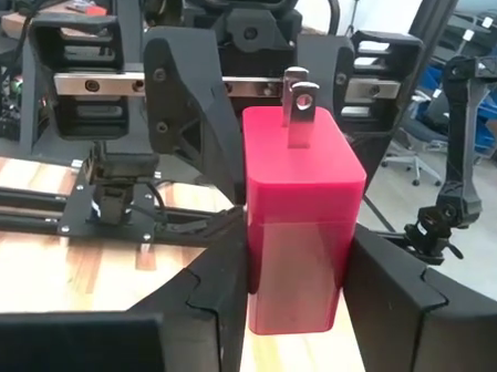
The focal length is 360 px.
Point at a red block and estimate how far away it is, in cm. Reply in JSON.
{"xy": [304, 179], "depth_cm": 8.1}
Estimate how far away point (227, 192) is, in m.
0.13
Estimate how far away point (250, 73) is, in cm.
18.1
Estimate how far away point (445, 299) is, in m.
0.06
